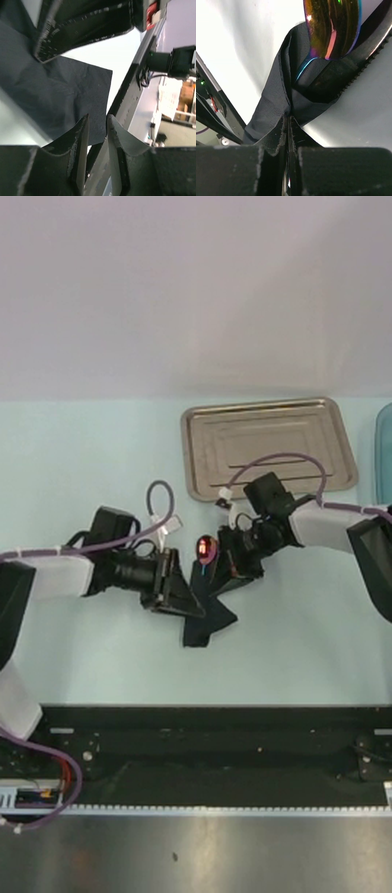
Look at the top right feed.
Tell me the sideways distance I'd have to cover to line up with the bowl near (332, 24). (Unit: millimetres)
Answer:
22 mm right.
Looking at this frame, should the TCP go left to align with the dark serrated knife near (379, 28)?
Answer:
No.
